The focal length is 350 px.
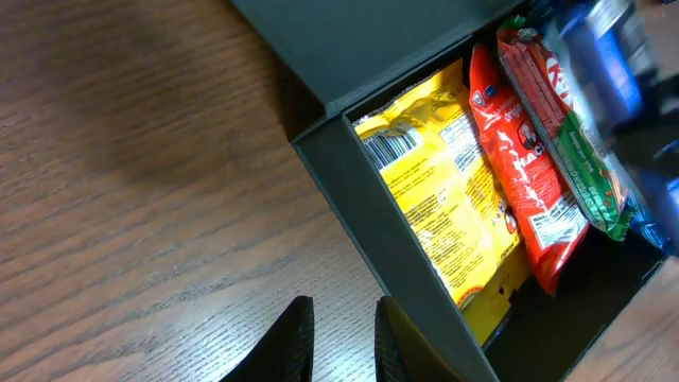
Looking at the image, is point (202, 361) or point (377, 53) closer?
point (377, 53)

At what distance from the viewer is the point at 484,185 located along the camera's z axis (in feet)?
0.693

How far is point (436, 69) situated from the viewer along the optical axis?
20.7cm

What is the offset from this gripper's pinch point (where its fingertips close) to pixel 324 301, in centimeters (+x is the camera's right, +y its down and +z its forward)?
(-1.1, 3.6, 12.4)

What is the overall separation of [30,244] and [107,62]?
0.099 metres

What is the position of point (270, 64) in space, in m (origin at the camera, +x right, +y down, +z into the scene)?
(-0.043, -0.076, 0.206)

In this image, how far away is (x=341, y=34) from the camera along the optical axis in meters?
0.144

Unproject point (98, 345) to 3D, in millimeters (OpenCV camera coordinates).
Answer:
(-128, 80, 178)

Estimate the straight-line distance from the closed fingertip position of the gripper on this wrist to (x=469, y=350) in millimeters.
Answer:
102

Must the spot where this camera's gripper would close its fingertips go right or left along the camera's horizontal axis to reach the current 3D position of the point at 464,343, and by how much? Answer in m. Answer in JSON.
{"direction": "right", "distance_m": 0.060}

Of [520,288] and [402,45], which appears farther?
[520,288]

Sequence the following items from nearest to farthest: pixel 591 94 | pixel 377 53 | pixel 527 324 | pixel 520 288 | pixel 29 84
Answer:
pixel 377 53, pixel 29 84, pixel 591 94, pixel 527 324, pixel 520 288

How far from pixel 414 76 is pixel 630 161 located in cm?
12.9

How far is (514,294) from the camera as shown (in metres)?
0.236

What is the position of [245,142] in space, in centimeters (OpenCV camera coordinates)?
(-5.7, -2.8, 20.1)

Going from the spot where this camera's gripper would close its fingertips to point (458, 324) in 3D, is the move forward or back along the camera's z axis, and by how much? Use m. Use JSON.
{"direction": "forward", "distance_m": 0.063}

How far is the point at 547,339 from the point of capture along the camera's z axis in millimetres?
201

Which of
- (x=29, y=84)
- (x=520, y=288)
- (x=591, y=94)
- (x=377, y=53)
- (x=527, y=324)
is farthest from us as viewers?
(x=520, y=288)

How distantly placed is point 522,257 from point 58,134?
293 millimetres

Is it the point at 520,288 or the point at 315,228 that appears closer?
the point at 315,228

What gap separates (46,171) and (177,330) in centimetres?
10.6

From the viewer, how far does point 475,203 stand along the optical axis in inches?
8.03

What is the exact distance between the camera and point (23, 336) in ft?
0.549

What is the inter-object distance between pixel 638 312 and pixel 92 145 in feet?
1.500

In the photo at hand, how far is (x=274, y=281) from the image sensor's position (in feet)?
0.682

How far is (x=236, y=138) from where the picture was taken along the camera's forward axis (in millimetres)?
200

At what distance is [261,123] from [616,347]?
0.370m
